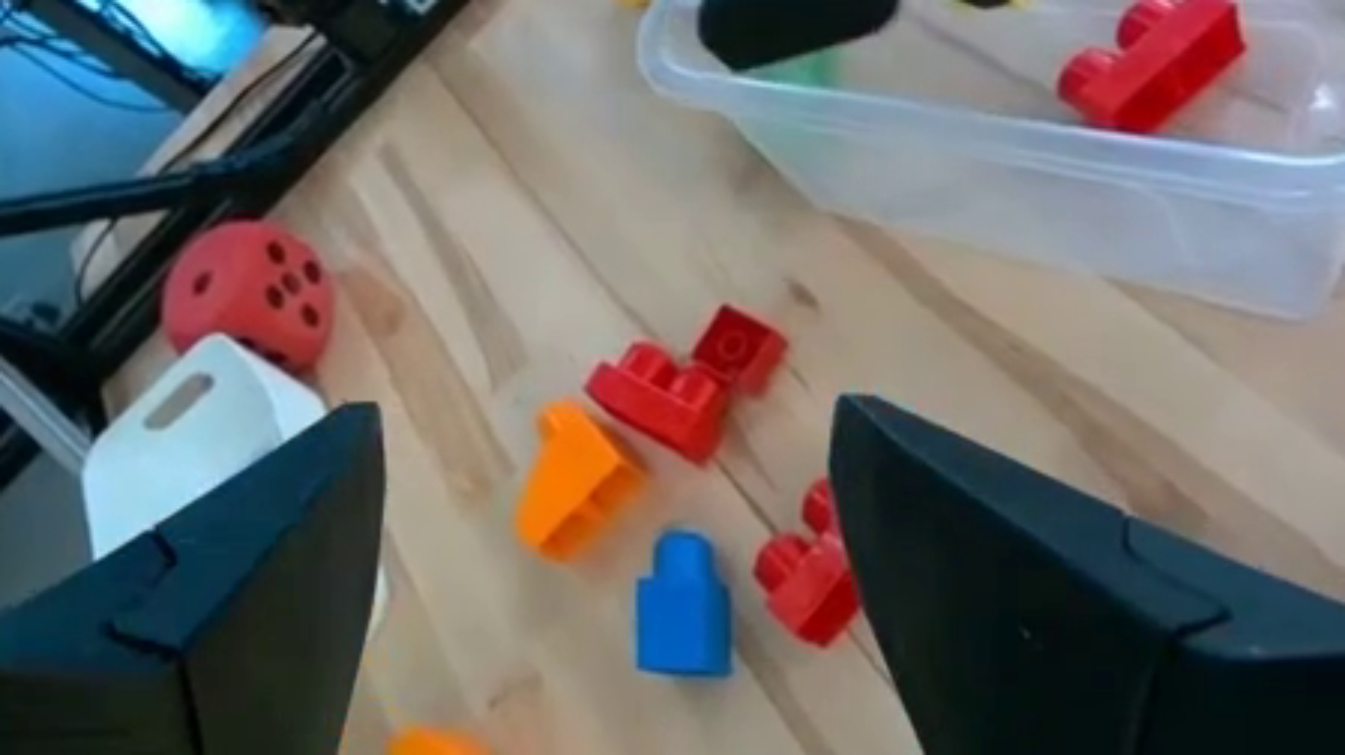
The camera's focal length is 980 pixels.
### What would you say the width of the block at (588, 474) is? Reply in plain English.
The real-world width of the block at (588, 474) is close to 6.3cm.

